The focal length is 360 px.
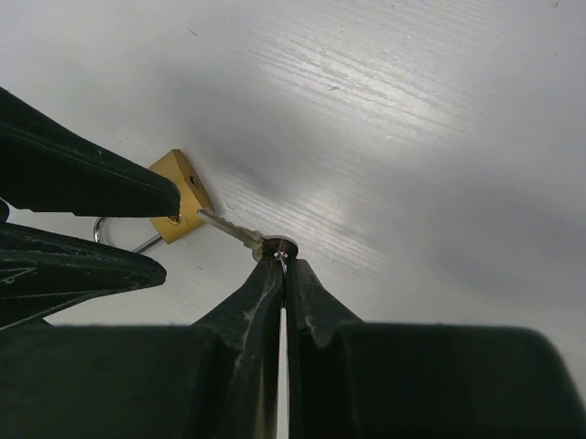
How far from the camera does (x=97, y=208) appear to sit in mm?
148

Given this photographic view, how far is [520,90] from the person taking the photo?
0.191 meters

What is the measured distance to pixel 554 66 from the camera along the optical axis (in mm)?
185

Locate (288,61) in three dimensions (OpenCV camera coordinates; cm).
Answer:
(-0.1, -9.9, 22.8)

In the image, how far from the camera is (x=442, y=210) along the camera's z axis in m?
0.216

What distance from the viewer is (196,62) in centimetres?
24.9

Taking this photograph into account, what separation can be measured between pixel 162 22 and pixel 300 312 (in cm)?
25.0

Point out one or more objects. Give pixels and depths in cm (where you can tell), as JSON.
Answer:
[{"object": "small silver key", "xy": [240, 233]}, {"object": "padlock", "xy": [189, 201], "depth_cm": 25.3}]

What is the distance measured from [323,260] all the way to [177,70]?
170 mm

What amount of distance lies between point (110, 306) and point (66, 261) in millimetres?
240

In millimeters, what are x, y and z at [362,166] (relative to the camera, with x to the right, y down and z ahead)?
(45, -31, 226)

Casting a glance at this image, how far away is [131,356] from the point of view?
0.103 feet

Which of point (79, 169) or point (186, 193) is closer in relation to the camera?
point (79, 169)

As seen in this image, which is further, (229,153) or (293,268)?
(229,153)

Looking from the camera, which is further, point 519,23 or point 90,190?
point 519,23

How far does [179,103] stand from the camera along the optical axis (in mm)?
260

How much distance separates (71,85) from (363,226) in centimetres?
25.7

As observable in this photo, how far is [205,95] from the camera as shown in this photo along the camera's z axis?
252mm
